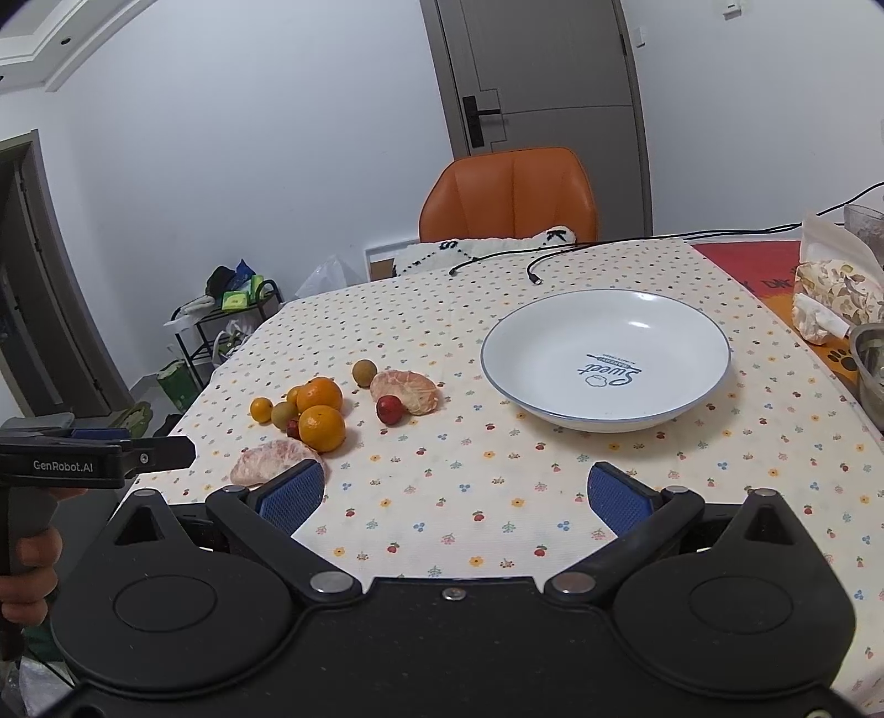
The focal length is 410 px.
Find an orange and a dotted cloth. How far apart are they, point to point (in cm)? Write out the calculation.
Orange: at (320, 425), depth ≈ 31.3 cm
Dotted cloth: at (471, 489), depth ≈ 26.4 cm
Gap across the image ≈ 12.2 cm
Depth gap = 31.3 − 26.4 = 4.9 cm
Distance = √(gap across the image² + depth gap²) = √(12.2² + 4.9²) = 13.1 cm
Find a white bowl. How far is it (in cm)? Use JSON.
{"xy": [594, 360], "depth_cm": 35.4}
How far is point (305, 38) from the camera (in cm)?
131.7
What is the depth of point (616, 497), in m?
0.11
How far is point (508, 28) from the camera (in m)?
1.30
